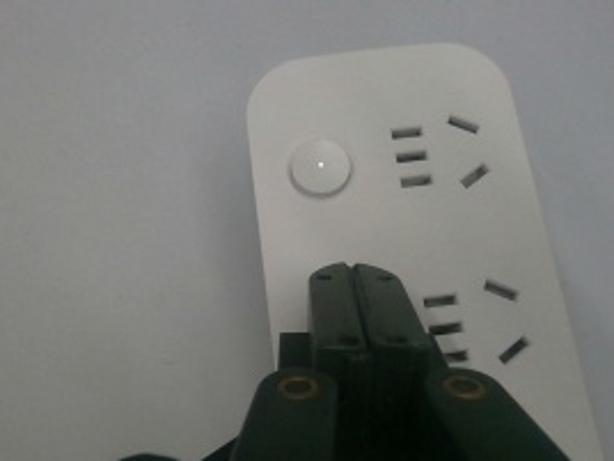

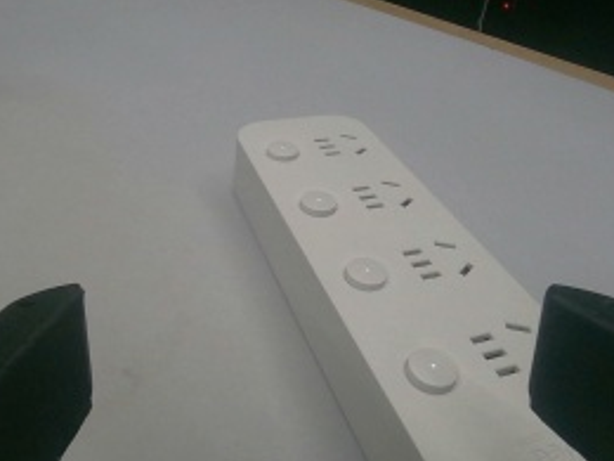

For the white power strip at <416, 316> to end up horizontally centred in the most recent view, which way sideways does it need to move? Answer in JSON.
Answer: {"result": "left"}
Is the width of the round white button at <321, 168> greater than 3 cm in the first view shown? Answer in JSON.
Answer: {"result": false}
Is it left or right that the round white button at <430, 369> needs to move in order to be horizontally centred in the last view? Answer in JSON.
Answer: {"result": "left"}
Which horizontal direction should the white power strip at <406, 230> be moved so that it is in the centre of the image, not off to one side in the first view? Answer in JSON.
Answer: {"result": "left"}
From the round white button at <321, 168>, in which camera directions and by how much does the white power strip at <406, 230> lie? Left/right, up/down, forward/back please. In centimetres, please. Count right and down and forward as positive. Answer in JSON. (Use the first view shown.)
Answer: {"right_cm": 2.0, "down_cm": 1.5, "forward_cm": -0.2}
